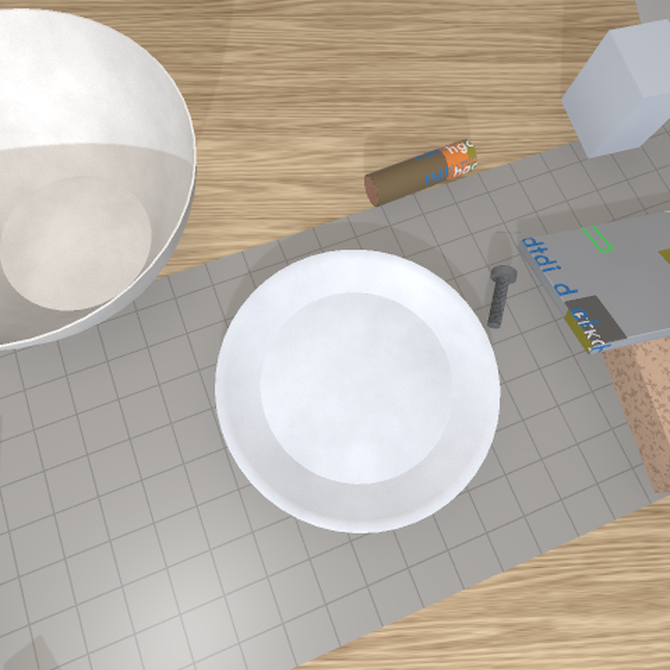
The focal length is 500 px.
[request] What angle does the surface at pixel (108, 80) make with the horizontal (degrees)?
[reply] 65
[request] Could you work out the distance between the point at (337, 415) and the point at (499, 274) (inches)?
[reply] 5
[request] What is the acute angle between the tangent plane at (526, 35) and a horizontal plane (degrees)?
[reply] 0
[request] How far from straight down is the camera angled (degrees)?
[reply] 16
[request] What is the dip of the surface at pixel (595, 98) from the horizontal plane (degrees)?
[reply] 90
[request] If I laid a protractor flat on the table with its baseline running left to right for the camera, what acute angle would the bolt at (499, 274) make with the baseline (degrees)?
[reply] 75
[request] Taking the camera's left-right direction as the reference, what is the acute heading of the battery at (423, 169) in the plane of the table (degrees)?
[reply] 24
